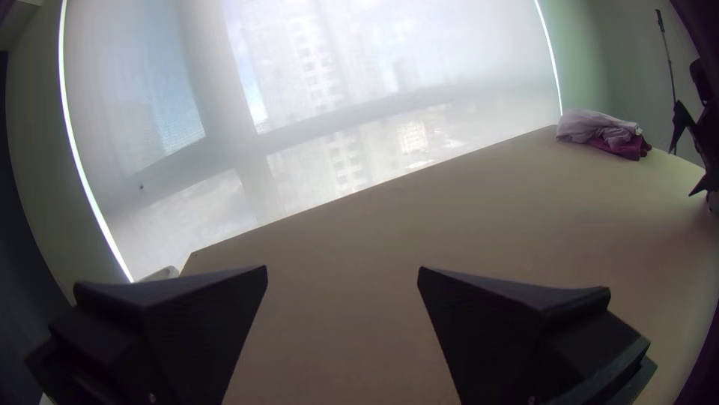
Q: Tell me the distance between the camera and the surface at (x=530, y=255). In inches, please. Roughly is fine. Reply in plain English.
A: The surface at (x=530, y=255) has a depth from the camera of 9 in.
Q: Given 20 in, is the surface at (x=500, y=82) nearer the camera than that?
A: no
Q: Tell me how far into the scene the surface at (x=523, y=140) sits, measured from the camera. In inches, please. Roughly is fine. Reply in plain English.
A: The camera is separated from the surface at (x=523, y=140) by 21 in.
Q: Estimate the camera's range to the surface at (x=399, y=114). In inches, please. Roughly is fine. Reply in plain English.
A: The distance between the lens and the surface at (x=399, y=114) is 27 in.
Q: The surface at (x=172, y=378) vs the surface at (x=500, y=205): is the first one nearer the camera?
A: yes
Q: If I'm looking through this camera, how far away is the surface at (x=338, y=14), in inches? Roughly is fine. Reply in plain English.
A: The camera is separated from the surface at (x=338, y=14) by 22 in.
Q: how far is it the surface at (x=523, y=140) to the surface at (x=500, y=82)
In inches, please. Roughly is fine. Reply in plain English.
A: The surface at (x=523, y=140) and the surface at (x=500, y=82) sit about 14 in from each other.
